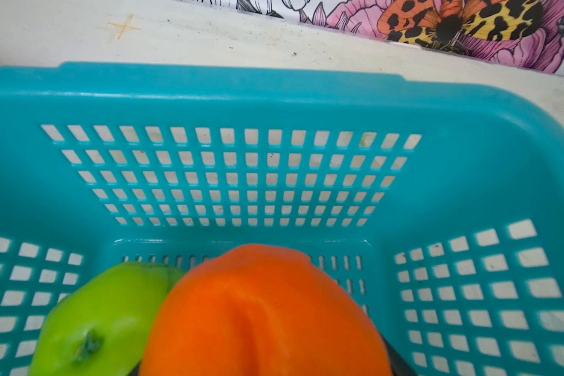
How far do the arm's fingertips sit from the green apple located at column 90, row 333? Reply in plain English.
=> 2.6 inches, roughly.
